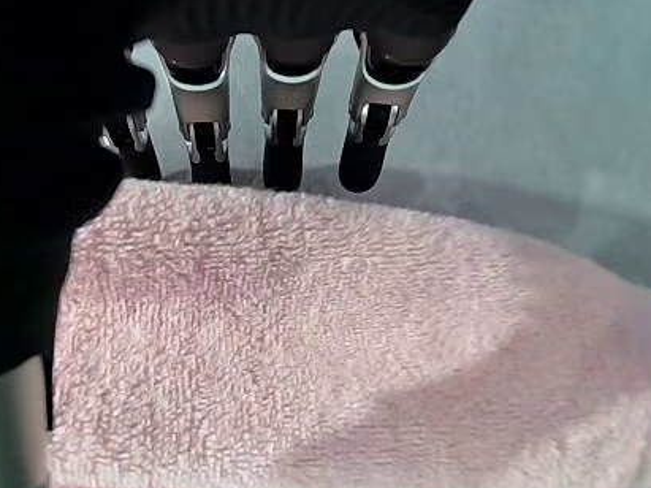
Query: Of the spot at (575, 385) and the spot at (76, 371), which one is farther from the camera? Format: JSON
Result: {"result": "spot at (575, 385)"}
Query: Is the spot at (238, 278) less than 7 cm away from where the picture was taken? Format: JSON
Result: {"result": false}
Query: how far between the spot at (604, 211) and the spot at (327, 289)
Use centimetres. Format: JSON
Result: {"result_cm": 18.6}
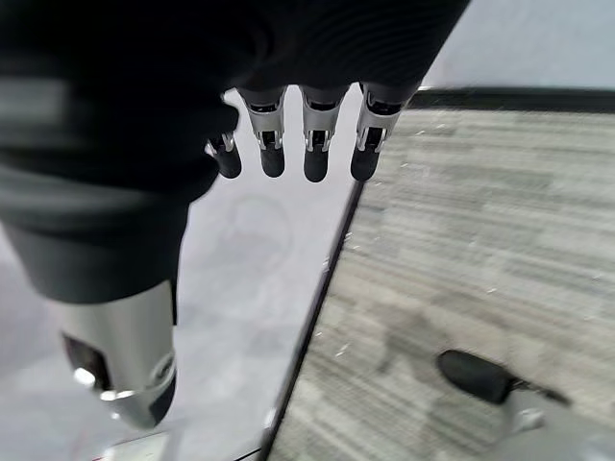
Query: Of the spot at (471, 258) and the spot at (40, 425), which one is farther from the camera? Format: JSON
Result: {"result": "spot at (471, 258)"}
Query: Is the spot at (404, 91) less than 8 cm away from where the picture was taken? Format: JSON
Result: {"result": false}
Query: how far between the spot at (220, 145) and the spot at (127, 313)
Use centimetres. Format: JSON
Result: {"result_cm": 9.1}
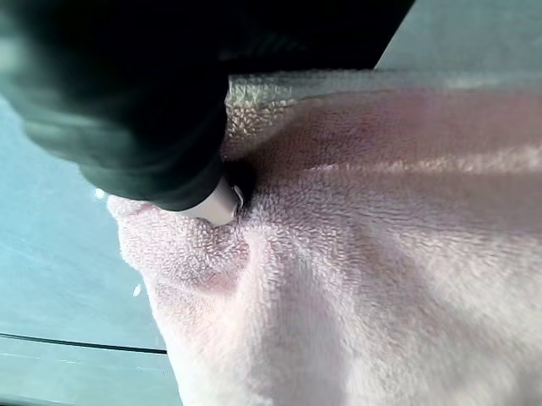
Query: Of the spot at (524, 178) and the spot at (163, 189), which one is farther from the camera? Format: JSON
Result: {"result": "spot at (524, 178)"}
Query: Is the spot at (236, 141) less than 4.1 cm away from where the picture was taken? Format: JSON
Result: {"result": false}
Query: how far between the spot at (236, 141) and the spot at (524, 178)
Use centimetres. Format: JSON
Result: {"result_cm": 12.7}
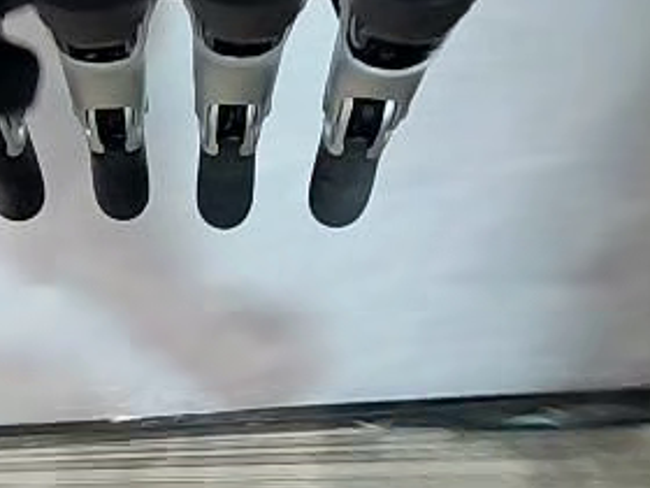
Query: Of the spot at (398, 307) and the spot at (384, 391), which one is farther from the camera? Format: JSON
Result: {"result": "spot at (384, 391)"}
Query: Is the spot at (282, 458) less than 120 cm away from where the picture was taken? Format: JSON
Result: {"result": true}
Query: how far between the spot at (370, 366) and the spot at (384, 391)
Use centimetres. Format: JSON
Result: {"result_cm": 7.9}
